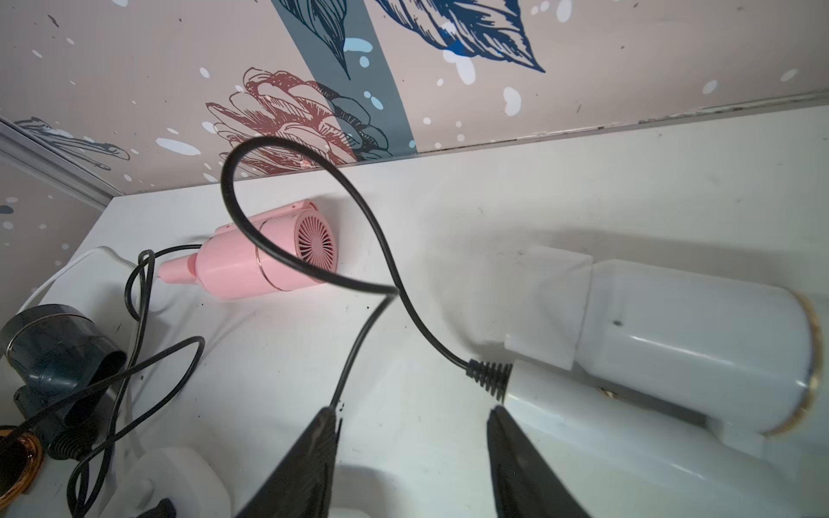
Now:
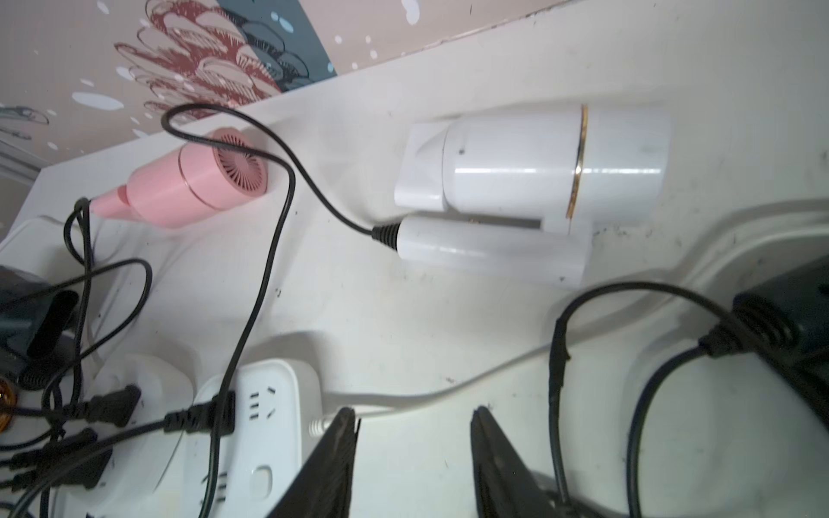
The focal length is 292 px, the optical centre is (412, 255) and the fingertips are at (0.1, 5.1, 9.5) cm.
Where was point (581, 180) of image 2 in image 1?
[815, 400]
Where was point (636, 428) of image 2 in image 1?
out of view
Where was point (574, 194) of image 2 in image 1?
[797, 416]
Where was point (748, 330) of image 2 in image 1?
out of view
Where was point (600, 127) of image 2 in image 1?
out of view
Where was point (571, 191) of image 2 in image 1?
[793, 409]
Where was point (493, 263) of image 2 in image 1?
[647, 465]
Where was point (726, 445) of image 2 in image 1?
out of view
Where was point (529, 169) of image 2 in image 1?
[727, 361]
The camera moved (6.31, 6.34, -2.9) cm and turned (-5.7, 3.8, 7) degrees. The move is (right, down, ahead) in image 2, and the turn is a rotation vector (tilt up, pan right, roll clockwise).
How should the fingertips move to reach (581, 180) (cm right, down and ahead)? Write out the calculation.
Match in image 1: (815, 400)
Lens distortion: small
Corrected for the turn = (815, 400) rotated by (5.7, -3.8, -7) degrees = (763, 313)
Parallax in x = 763 - 581 = 182 px
Pixels from centre = 763 - 412 = 351 px
Depth = (focal length * move right - pixels from centre * move ahead) / parallax = (292 * 6.31 - 351 * (-2.9)) / 182 = (1842.52 - (-1017.9)) / 182 = 2860.42 / 182 = 15.7 cm
Right of the camera: about 9.1 cm
Down from the camera: about -3.8 cm
Offset = (right, down, depth) - fingertips = (9.1, -3.8, 15.7) - (0.1, 5.1, 9.5) = (9.0, -8.9, 6.2) cm
Between the fingers? no
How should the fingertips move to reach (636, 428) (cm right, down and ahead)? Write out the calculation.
Match in image 1: out of view, so can't triangulate
Depth by eye: about 15.5 cm
Right of the camera: about 12.0 cm
Down from the camera: about 8.6 cm
Offset = (right, down, depth) - fingertips = (12.0, 8.6, 15.5) - (0.1, 5.1, 9.5) = (11.9, 3.5, 6.0) cm
Between the fingers? no
